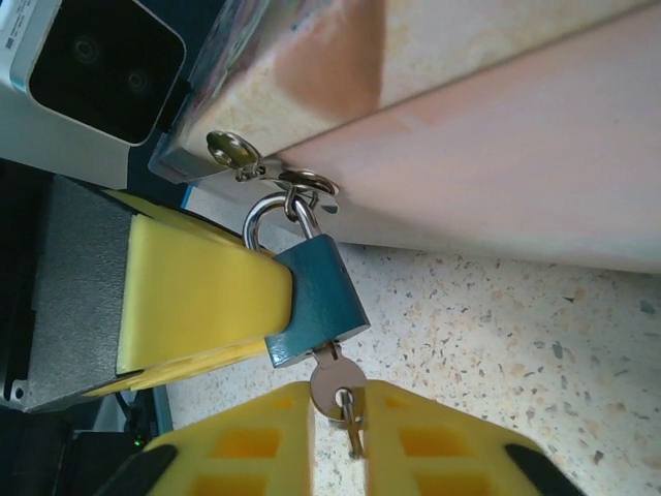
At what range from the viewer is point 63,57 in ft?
0.386

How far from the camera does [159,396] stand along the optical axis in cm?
43.4

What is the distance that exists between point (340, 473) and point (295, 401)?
12.9cm

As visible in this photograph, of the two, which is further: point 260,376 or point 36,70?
point 260,376

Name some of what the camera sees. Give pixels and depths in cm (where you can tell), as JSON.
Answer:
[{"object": "pink tin", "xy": [496, 133]}, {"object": "key", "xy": [336, 381], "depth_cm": 9.1}, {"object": "padlock", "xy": [319, 295], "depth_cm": 9.3}]

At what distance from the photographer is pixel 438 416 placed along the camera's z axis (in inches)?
2.84

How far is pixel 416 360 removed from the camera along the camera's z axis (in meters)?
0.167

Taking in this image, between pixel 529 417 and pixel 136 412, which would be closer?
pixel 529 417

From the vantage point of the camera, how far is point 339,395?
9.0 centimetres

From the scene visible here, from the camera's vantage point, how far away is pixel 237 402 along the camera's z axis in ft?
0.941

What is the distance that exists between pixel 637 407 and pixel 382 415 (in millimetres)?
78

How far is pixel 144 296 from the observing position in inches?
3.34

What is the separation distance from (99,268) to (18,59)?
73 mm

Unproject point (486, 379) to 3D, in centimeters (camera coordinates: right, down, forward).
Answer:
(5.4, 4.4, 13.9)

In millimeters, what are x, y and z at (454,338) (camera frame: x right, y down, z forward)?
(47, 33, 155)

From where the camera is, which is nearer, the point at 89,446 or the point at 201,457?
the point at 201,457

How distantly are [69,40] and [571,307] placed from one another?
0.170 meters

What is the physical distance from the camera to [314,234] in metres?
0.101
